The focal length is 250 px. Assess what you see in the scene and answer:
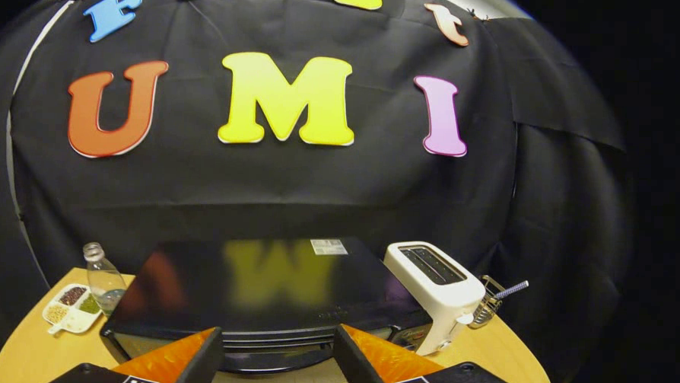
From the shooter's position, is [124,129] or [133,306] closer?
[133,306]

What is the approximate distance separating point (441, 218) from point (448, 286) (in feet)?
1.471

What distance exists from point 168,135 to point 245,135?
7.39 inches

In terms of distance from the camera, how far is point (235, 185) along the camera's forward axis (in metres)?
0.531

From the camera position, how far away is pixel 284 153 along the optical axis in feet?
1.838

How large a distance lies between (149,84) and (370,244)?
0.763 metres

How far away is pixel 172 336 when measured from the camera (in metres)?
0.120

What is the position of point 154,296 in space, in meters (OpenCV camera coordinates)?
(-0.171, 0.109, 0.158)

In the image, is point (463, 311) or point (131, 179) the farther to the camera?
point (131, 179)

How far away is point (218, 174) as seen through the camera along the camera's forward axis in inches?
20.19

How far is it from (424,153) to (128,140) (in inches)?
30.67

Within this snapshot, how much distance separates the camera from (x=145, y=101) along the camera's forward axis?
0.415 m

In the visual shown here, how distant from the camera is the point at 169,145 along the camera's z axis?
459mm

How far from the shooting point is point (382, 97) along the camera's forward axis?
0.633 meters

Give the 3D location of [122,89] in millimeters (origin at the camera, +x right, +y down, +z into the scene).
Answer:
(-506, -334, 378)

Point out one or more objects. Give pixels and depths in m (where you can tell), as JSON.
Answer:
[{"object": "white toaster", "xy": [433, 291], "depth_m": 0.300}, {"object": "clear bottle", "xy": [103, 280]}, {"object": "wire mesh holder", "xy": [487, 306]}, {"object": "black electric oven", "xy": [271, 283], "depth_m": 0.223}]

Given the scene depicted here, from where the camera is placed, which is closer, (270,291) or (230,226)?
(270,291)

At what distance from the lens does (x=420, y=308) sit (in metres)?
0.210
